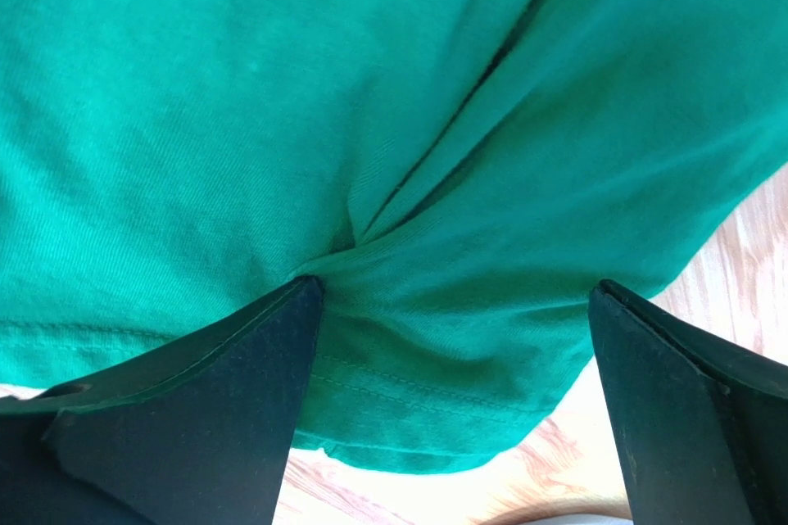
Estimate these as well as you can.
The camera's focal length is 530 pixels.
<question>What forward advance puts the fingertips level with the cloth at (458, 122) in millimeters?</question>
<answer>19 millimeters</answer>
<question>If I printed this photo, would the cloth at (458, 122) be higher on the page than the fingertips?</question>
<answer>yes</answer>
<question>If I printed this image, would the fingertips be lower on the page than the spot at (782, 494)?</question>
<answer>no</answer>
